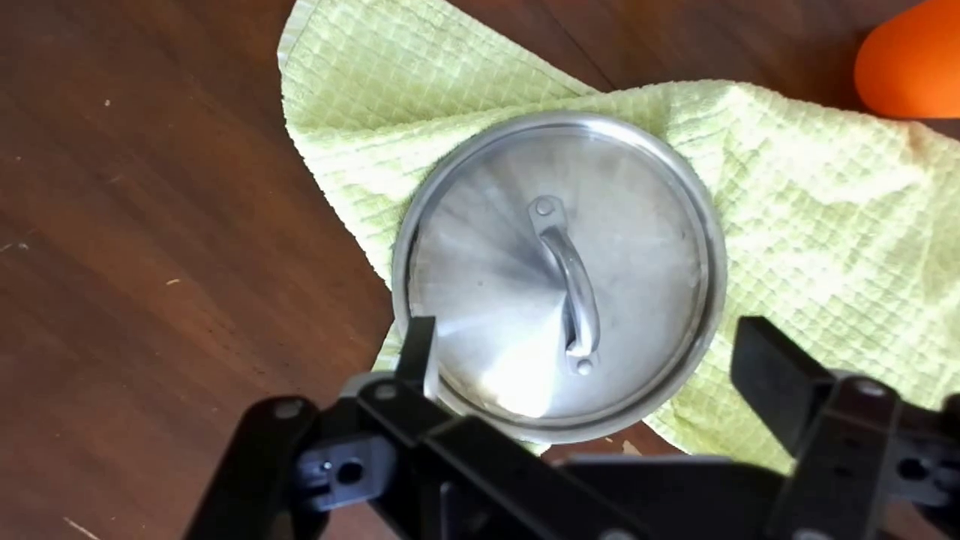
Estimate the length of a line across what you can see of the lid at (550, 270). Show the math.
Physical size ≈ 19.0 cm
Edges: (410, 210), (708, 339)
Size in the image = √((708 − 410)² + (339 − 210)²) = 325 px
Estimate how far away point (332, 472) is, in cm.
11.2
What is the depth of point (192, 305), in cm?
31.6
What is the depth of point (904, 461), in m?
0.113
